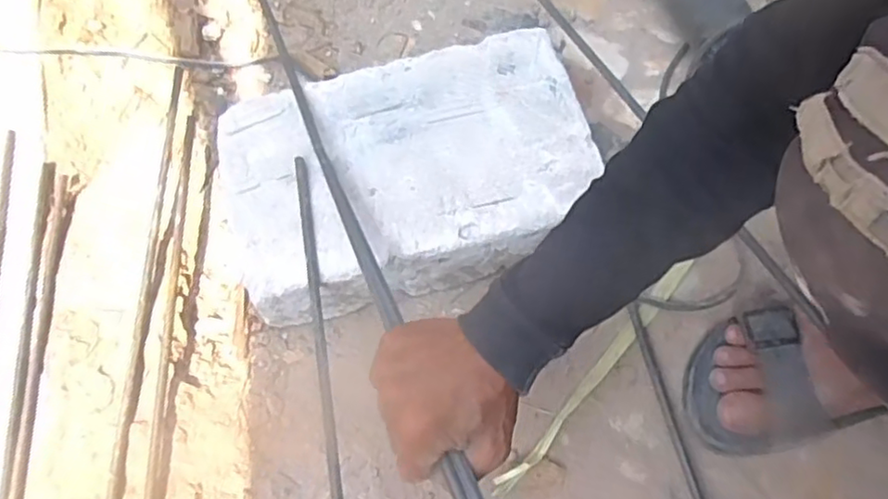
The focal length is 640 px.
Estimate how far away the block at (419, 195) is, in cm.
60.0
